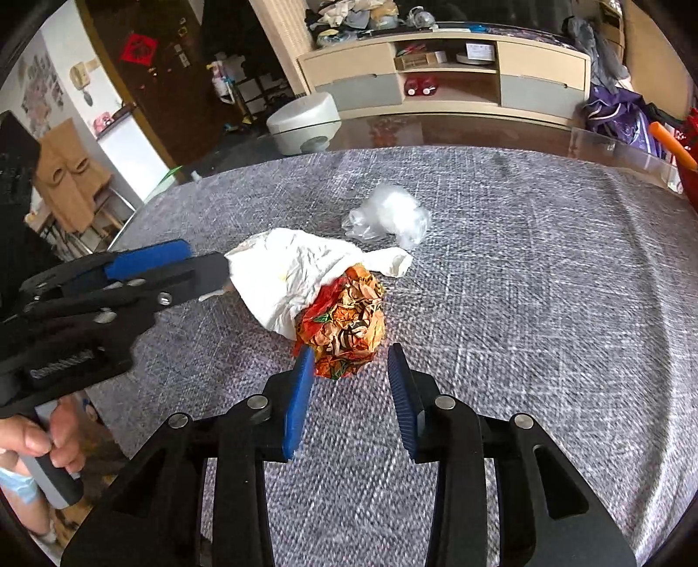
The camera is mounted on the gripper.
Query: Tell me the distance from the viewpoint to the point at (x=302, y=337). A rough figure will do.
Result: Around 13 centimeters.
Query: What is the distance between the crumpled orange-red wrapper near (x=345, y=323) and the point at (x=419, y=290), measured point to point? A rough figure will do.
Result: Around 6 centimeters.
